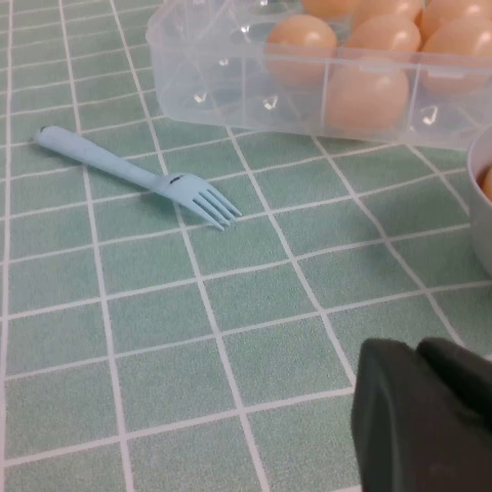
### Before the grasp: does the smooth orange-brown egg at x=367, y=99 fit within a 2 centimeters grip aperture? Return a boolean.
False

